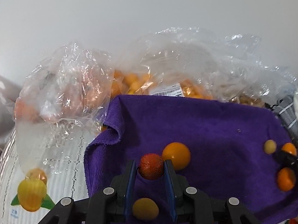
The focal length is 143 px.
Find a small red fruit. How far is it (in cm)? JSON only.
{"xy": [151, 165], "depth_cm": 11.4}
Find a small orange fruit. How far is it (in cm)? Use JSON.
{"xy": [176, 155], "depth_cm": 15.3}
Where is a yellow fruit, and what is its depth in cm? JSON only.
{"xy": [145, 208], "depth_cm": 11.8}
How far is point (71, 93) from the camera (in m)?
0.189
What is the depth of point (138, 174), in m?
0.157
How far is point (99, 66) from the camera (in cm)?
21.0
